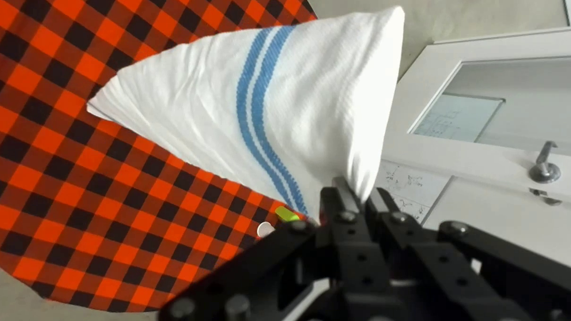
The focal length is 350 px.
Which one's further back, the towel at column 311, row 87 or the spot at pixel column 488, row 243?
the towel at column 311, row 87
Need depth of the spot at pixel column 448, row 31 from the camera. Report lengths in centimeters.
It's about 241.7 cm away.
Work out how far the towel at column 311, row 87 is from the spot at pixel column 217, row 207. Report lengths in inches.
Close to 29.6 in.
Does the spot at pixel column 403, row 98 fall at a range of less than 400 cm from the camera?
yes
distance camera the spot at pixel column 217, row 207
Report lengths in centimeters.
Maybe 87.8 cm.
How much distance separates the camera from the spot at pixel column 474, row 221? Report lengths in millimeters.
The depth is 986 mm.
